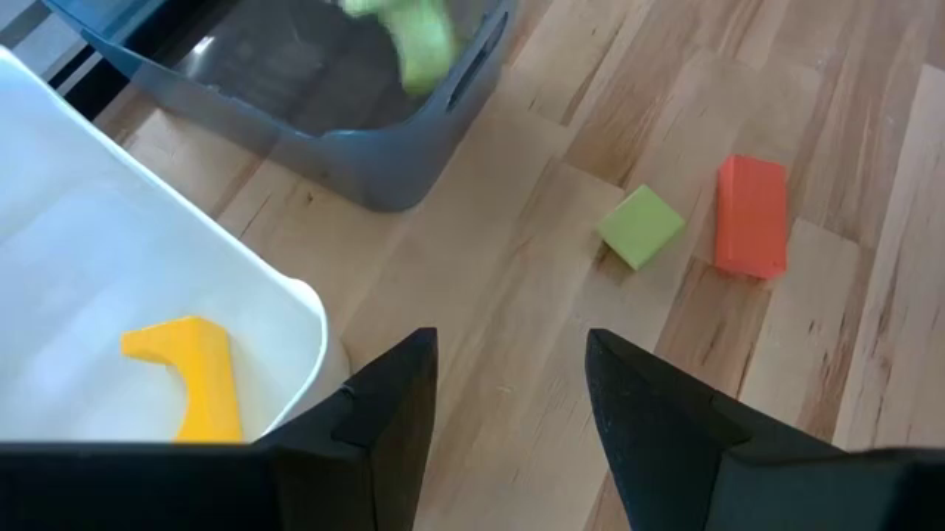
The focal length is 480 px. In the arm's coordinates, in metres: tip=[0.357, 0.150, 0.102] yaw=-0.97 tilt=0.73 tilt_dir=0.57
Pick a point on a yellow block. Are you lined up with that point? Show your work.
Yellow block: pixel (185, 344)
Going straight down, the gripper lands at: (493, 407)
Gap right in the image ≈ -0.134 m
Gap up in the image ≈ 0.024 m
Image right, in the arm's axes = (cos(yaw), sin(yaw)) = (cos(-0.97), sin(-0.97)) = (0.565, -0.825)
Image up, in the arm's axes = (-sin(yaw), cos(yaw)) = (0.825, 0.565)
Move = gap right × image right + gap up × image up = -0.134 × (0.565, -0.825) + 0.024 × (0.825, 0.565) = (-0.056, 0.124) m
Target = tip + move = (0.357, 0.150) + (-0.056, 0.124) = (0.301, 0.274) m
Length of the move = √((-0.056)² + 0.124²) = 0.136 m
Lined up (within 0.02 m)? 0.136 ≥ 0.02, so no
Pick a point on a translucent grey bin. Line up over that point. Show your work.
Translucent grey bin: pixel (273, 68)
Going straight down, the gripper lands at: (493, 407)
Gap right in the image ≈ -0.125 m
Gap up in the image ≈ 0.190 m
Image right, in the arm's axes = (cos(yaw), sin(yaw)) = (cos(-0.97), sin(-0.97)) = (0.565, -0.825)
Image up, in the arm's axes = (-sin(yaw), cos(yaw)) = (0.825, 0.565)
Move = gap right × image right + gap up × image up = -0.125 × (0.565, -0.825) + 0.190 × (0.825, 0.565) = (0.086, 0.210) m
Target = tip + move = (0.357, 0.150) + (0.086, 0.210) = (0.443, 0.360) m
Length of the move = √(0.086² + 0.210²) = 0.227 m
Lined up already (within 0.02 m)? 0.227 ≥ 0.02, so no
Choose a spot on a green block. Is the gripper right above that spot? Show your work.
Green block: pixel (641, 226)
Going straight down, the gripper lands at: (493, 407)
Gap right in the image ≈ 0.073 m
Gap up in the image ≈ 0.083 m
Image right, in the arm's axes = (cos(yaw), sin(yaw)) = (cos(-0.97), sin(-0.97)) = (0.565, -0.825)
Image up, in the arm's axes = (-sin(yaw), cos(yaw)) = (0.825, 0.565)
Move = gap right × image right + gap up × image up = 0.073 × (0.565, -0.825) + 0.083 × (0.825, 0.565) = (0.110, -0.013) m
Target = tip + move = (0.357, 0.150) + (0.110, -0.013) = (0.467, 0.137) m
Length of the move = √(0.110² + (-0.013)²) = 0.111 m
Lined up (within 0.02 m)? 0.111 ≥ 0.02, so no
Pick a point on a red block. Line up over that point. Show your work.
Red block: pixel (753, 189)
Going straight down, the gripper lands at: (493, 407)
Gap right in the image ≈ 0.136 m
Gap up in the image ≈ 0.107 m
Image right, in the arm's axes = (cos(yaw), sin(yaw)) = (cos(-0.97), sin(-0.97)) = (0.565, -0.825)
Image up, in the arm's axes = (-sin(yaw), cos(yaw)) = (0.825, 0.565)
Move = gap right × image right + gap up × image up = 0.136 × (0.565, -0.825) + 0.107 × (0.825, 0.565) = (0.165, -0.052) m
Target = tip + move = (0.357, 0.150) + (0.165, -0.052) = (0.522, 0.098) m
Length of the move = √(0.165² + (-0.052)²) = 0.173 m
Lined up already (within 0.02 m)? 0.173 ≥ 0.02, so no
